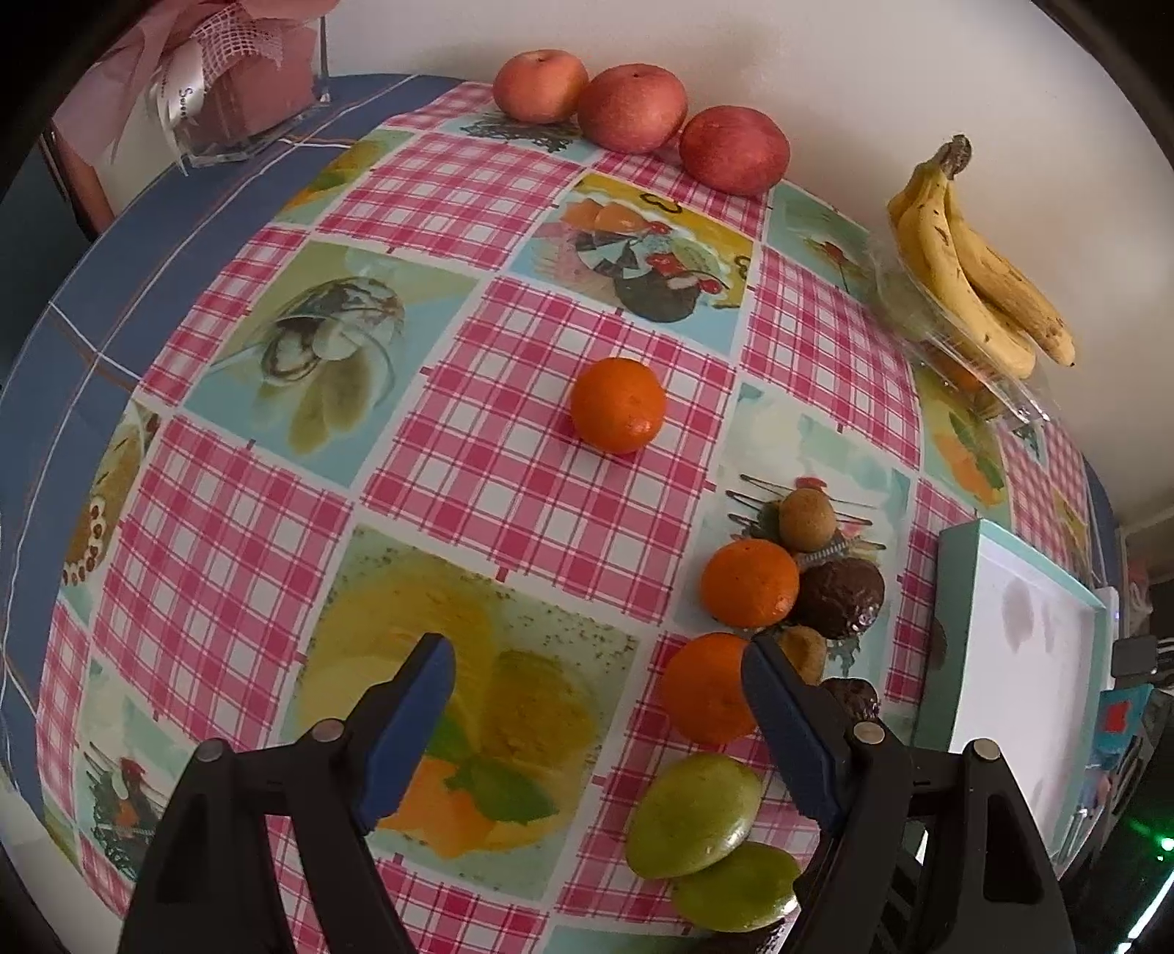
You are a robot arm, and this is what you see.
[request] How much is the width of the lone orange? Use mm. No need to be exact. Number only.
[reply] 35
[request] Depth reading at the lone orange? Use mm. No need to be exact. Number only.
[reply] 152
